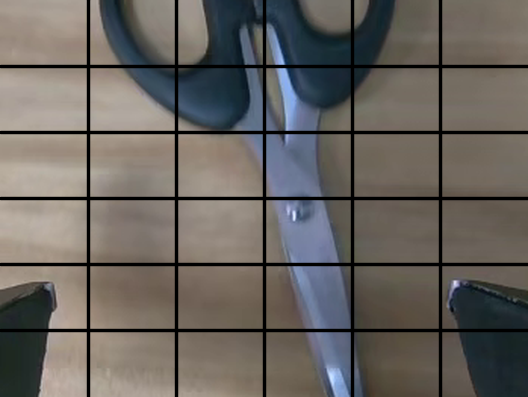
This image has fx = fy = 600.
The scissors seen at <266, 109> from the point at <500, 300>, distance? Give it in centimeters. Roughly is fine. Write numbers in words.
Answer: Seven centimetres.
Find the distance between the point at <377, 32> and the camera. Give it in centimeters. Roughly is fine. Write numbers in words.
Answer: Fourteen centimetres.
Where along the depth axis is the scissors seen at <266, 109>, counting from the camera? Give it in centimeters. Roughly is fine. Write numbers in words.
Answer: Fourteen centimetres.
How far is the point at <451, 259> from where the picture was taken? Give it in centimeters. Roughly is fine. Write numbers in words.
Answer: Thirteen centimetres.
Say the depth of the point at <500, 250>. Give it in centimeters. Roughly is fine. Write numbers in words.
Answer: Thirteen centimetres.
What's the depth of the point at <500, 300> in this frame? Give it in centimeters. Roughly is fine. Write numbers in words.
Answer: Nine centimetres.
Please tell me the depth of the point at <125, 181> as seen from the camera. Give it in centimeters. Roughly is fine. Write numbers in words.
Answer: Thirteen centimetres.
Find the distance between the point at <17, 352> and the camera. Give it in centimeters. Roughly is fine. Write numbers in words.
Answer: Eight centimetres.
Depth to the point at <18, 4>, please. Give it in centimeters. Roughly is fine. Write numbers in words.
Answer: Fourteen centimetres.
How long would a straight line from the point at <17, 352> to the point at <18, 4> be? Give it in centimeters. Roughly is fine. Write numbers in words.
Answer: Nine centimetres.
